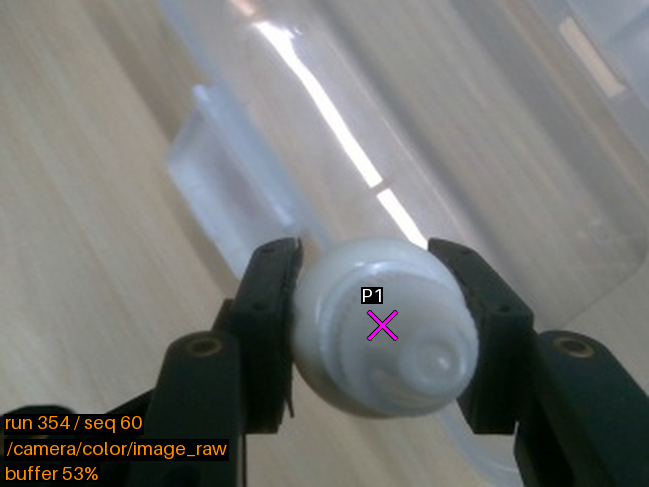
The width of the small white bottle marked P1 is 3.2 centimeters.
